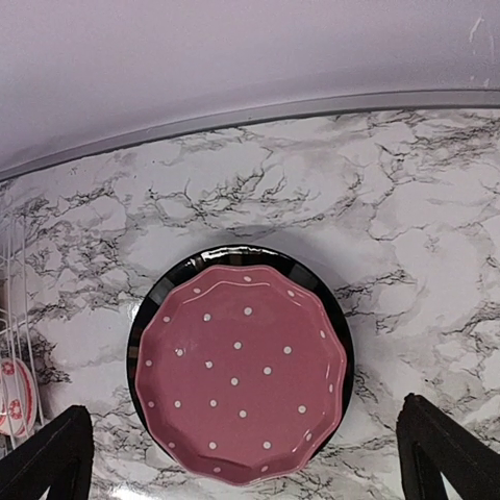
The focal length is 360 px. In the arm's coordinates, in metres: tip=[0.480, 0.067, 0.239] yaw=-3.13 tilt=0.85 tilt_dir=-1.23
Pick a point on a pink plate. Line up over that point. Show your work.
Pink plate: pixel (242, 365)
Where the gripper would land: (327, 385)
Offset right in the image ≈ -0.075 m
Offset up in the image ≈ 0.019 m
Image right, in the arm's axes = (cos(yaw), sin(yaw)) = (cos(-3.13), sin(-3.13)) = (-1.000, -0.012)
Image up, in the arm's axes = (-sin(yaw), cos(yaw)) = (0.012, -1.000)
Move = offset right · image right + offset up · image up = -0.075 · (-1.000, -0.012) + 0.019 · (0.012, -1.000) = (0.075, -0.018) m
Target = tip + move = (0.480, 0.067) + (0.075, -0.018) = (0.555, 0.049) m
Distance to move = √(0.075² + (-0.018)²) = 0.077 m
Lined up to begin with (within 0.02 m)? 0.077 ≥ 0.02, so no
